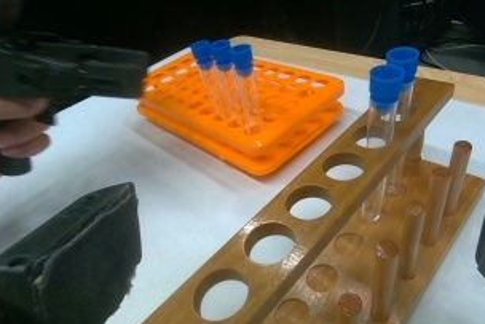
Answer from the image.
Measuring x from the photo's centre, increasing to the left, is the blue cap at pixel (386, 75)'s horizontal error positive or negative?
Negative

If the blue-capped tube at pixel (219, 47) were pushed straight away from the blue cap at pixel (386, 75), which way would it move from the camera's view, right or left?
Left

